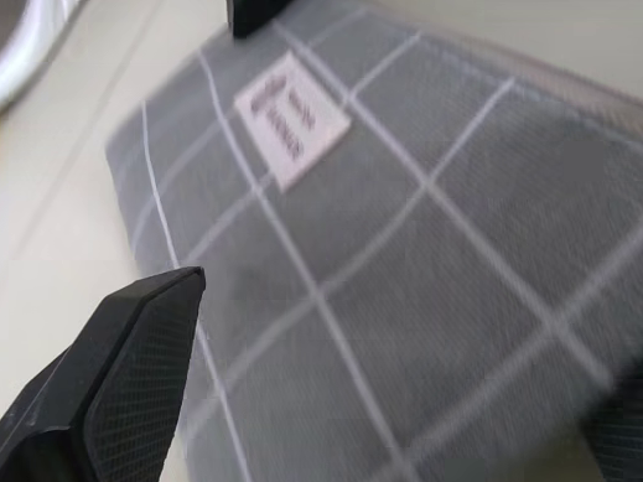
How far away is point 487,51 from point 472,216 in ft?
0.14

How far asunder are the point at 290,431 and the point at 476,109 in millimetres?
73

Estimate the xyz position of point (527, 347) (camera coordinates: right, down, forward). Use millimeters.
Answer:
(30, 16, 72)

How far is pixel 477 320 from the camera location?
7.8cm

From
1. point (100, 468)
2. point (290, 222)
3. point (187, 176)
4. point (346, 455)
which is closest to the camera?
point (100, 468)

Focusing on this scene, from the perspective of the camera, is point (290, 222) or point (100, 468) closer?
point (100, 468)

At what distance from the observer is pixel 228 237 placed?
131 millimetres

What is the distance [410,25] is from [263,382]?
96mm

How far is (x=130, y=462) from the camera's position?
0.219 feet

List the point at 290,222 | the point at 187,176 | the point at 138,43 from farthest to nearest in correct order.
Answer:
the point at 138,43
the point at 187,176
the point at 290,222

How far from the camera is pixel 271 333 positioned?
0.11 metres

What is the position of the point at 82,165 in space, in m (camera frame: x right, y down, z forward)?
(-0.129, -0.041, 0.264)

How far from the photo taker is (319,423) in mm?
90

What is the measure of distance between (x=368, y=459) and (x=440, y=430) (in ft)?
0.04

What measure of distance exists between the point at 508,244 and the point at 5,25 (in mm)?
431

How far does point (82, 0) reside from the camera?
1.278ft

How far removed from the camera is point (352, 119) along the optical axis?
12.1cm

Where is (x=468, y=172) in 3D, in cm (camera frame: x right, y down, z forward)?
(2.8, -1.3, 9.2)

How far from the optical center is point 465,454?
7.2 centimetres

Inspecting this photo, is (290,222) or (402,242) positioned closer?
(402,242)

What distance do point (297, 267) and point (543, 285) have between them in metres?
0.05

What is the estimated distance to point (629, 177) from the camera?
0.07 metres

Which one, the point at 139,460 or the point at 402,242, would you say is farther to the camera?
the point at 402,242
